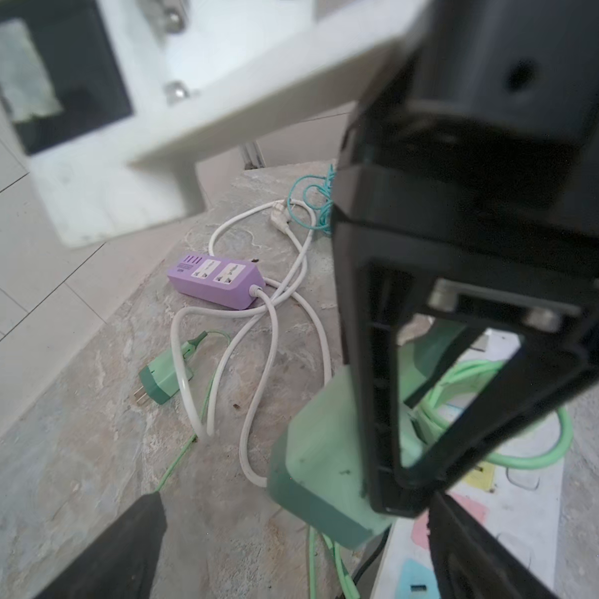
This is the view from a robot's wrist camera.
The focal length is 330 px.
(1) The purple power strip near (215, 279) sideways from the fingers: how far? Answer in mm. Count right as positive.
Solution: -94
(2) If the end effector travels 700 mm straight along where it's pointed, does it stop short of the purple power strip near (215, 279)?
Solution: no
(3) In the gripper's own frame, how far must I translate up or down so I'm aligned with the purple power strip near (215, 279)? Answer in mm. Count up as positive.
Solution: -60
